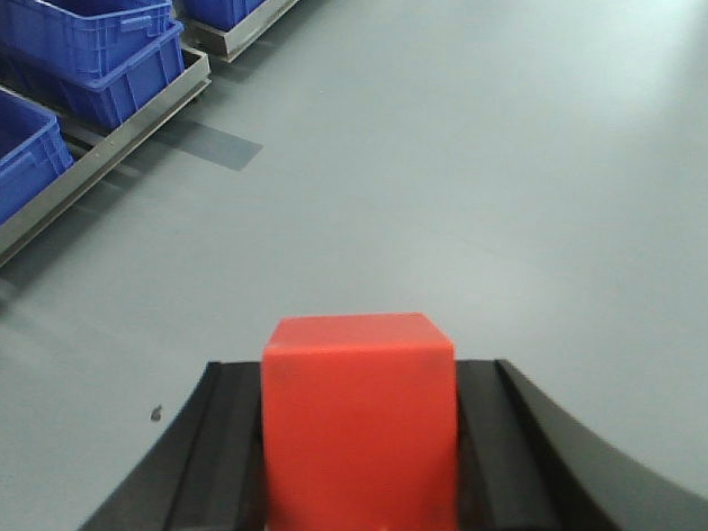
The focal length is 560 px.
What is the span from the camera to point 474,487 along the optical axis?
96mm

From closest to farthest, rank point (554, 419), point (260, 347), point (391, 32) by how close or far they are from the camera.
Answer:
point (554, 419)
point (260, 347)
point (391, 32)

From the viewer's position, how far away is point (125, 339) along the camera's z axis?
1.367 m

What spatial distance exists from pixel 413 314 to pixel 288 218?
1.450m

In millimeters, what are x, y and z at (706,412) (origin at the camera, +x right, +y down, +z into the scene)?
(694, 289, 1113)

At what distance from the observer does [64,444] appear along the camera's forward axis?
1.215 meters

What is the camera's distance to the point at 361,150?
169.7 centimetres

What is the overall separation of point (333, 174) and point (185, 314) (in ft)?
1.926

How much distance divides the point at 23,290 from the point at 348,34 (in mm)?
1406

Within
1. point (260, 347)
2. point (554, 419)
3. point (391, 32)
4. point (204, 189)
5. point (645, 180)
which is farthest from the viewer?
point (391, 32)

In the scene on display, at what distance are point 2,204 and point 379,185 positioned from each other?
37.38 inches

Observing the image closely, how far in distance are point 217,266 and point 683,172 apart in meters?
1.258

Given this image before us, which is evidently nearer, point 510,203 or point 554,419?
point 554,419

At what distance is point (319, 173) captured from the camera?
1655mm

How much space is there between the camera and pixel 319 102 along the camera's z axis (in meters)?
1.858

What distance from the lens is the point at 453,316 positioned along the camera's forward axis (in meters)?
1.313

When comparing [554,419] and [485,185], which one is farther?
[485,185]

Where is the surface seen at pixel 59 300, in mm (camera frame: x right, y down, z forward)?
(-761, 91, 1455)

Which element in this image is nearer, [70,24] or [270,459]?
[270,459]

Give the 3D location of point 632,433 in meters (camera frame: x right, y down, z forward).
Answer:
(0.543, 0.329, 1.106)

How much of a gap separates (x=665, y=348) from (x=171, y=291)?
116.6cm

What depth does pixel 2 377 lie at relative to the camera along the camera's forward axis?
4.364 ft

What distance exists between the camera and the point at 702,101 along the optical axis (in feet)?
5.348
